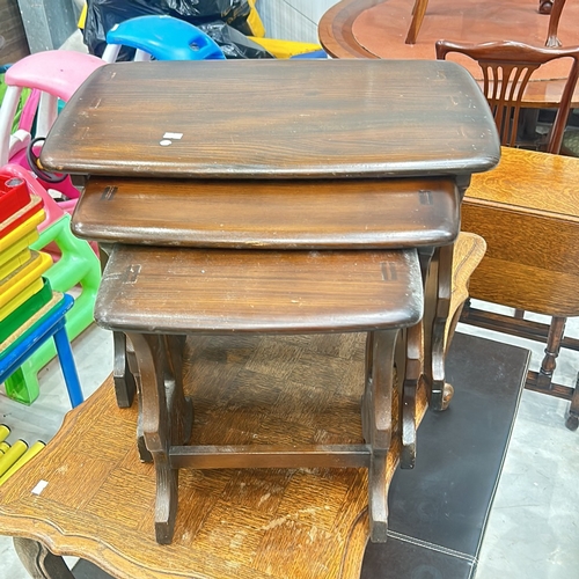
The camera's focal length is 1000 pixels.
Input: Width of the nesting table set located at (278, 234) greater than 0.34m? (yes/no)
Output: Yes
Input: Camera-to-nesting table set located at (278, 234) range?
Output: 1.16m
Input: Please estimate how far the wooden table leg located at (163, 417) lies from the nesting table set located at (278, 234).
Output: 0.33m
